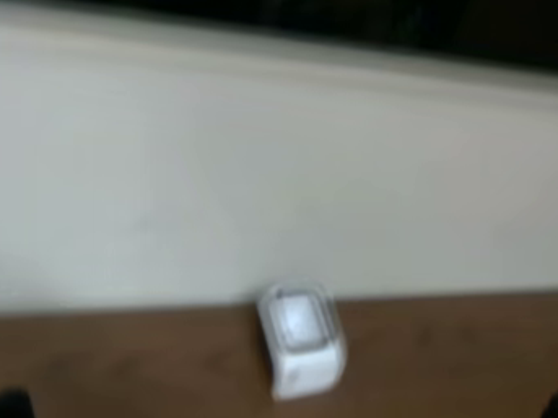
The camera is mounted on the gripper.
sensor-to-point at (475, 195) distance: 30.0in
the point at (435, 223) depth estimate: 30.5in
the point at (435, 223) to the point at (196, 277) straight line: 13.9in
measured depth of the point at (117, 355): 26.4in
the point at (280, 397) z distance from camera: 26.4in
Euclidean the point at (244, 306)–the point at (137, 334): 6.3in
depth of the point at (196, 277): 28.0in
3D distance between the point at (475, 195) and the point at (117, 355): 21.3in
